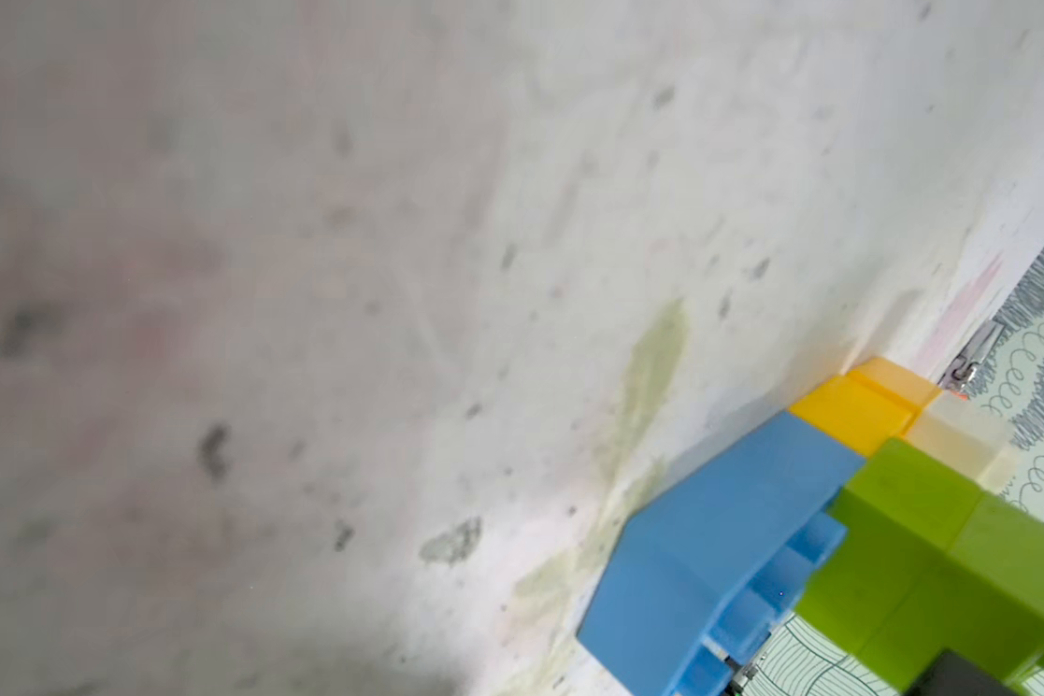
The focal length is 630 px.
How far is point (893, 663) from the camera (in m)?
0.135
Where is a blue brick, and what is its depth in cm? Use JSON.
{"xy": [723, 546], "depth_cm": 10.4}
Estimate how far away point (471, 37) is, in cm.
3.6
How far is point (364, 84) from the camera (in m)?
0.033
